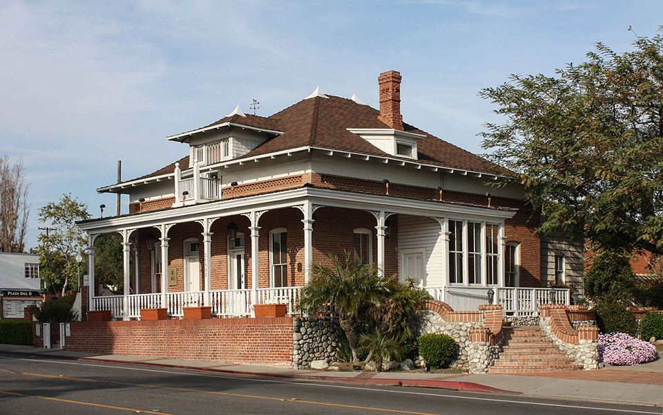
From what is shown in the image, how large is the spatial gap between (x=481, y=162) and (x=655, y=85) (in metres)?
7.14

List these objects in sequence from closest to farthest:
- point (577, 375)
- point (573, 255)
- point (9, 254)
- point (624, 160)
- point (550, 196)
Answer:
point (577, 375)
point (624, 160)
point (550, 196)
point (573, 255)
point (9, 254)

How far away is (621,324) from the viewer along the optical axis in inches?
984

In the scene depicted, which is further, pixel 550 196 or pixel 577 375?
pixel 550 196

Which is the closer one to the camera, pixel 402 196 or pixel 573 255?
pixel 402 196

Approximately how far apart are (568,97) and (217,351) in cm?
1441

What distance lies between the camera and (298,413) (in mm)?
11594

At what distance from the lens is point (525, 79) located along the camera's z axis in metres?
27.3

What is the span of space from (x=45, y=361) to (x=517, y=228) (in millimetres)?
17757

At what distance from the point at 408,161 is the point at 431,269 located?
379 cm

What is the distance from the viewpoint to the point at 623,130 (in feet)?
81.0

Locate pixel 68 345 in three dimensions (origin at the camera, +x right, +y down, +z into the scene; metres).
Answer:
(-9.78, 5.11, 28.25)

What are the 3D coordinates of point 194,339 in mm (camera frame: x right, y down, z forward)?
(-4225, 4055, 23453)

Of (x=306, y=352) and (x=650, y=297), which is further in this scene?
(x=650, y=297)

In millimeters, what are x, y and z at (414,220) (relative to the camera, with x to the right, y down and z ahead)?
(2862, 443, 26391)

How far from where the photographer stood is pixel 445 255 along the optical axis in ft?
80.8

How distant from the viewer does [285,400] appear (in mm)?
13328

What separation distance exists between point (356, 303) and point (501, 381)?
14.1 feet

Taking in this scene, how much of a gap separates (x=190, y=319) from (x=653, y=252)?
1583cm

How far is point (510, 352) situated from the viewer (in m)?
19.7

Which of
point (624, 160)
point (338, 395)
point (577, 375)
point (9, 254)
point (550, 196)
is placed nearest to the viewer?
point (338, 395)

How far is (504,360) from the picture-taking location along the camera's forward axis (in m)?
19.5

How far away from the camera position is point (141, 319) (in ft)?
85.1
